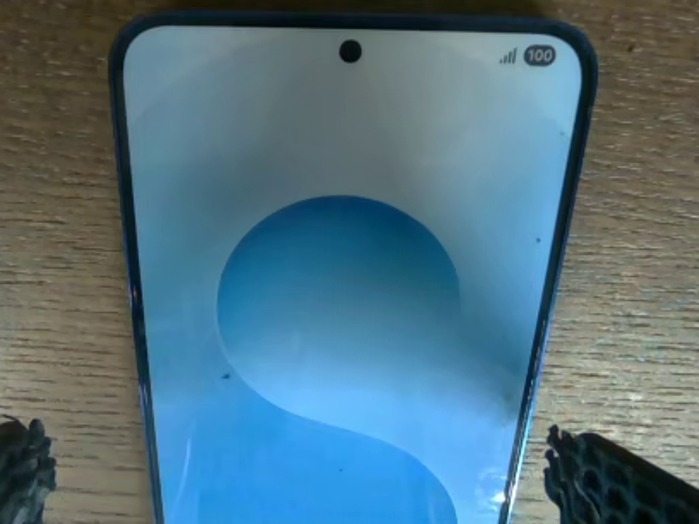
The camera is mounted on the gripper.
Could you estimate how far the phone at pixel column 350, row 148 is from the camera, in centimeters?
9 centimetres.

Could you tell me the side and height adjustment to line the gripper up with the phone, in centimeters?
Right: 1 centimetre / up: 5 centimetres.

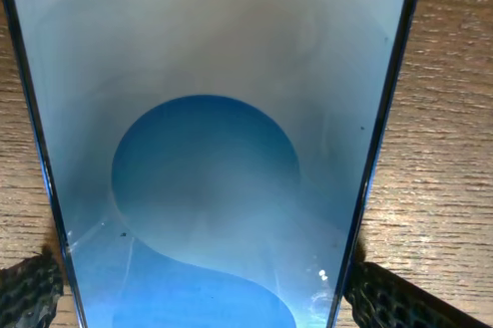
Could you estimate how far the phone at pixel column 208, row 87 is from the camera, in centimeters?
7 centimetres.

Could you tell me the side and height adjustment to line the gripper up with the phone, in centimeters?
Right: 0 centimetres / up: 6 centimetres.

